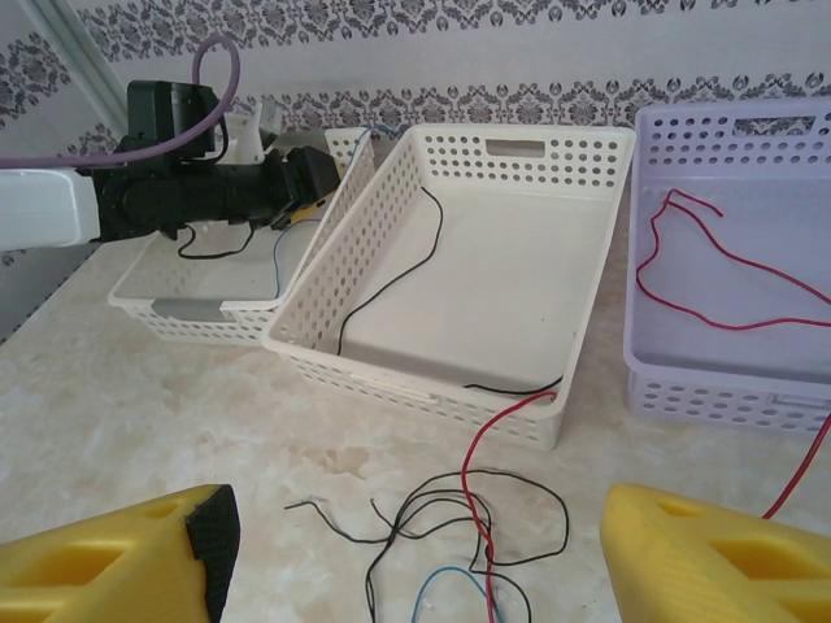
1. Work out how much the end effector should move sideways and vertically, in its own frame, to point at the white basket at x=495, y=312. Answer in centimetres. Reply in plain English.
Shift 7.8 cm right and 13.9 cm down.
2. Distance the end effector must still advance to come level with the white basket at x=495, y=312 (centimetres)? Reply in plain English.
37.9 cm in the pointing direction.
